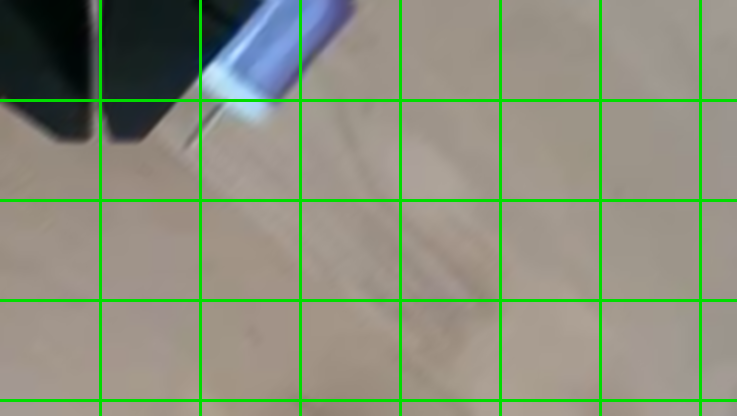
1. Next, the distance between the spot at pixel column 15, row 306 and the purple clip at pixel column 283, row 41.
10.8 centimeters
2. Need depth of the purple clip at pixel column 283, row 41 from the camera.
20.0 centimeters
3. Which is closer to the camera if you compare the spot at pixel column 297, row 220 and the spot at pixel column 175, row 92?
the spot at pixel column 175, row 92
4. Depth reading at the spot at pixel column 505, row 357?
28.0 centimeters
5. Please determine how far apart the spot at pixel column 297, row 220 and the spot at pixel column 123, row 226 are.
4.7 centimeters
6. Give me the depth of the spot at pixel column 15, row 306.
24.1 centimeters
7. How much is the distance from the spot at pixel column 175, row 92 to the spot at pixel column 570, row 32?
17.3 centimeters
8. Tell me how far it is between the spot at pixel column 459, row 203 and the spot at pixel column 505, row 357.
5.3 centimeters
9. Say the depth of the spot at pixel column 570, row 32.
24.5 centimeters
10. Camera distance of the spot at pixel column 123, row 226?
23.9 centimeters
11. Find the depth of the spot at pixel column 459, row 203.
25.8 centimeters
